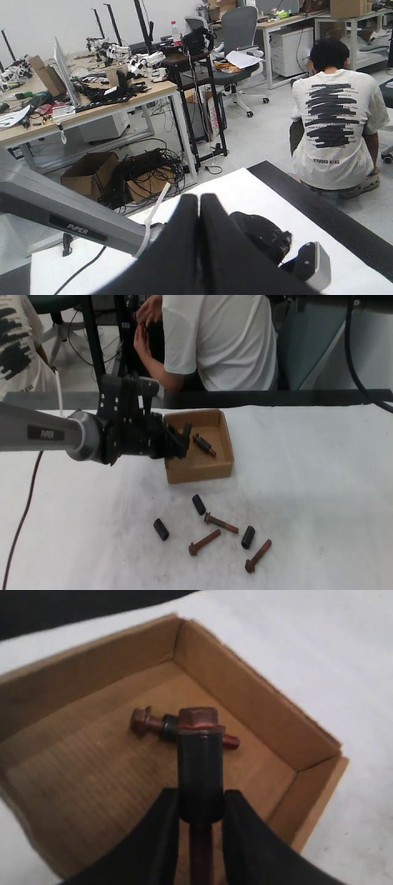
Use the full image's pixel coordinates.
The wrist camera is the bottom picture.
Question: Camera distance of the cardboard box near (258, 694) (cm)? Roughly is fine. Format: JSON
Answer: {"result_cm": 22}

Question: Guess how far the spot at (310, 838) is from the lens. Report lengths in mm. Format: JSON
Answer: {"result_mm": 198}

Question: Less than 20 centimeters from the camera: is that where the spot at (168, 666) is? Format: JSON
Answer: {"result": false}

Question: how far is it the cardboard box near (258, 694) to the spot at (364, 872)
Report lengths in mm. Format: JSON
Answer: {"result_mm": 135}

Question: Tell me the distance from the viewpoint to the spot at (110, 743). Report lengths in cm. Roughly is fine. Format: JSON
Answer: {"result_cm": 19}

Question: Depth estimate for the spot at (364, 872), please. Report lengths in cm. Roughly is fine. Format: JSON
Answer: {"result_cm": 20}

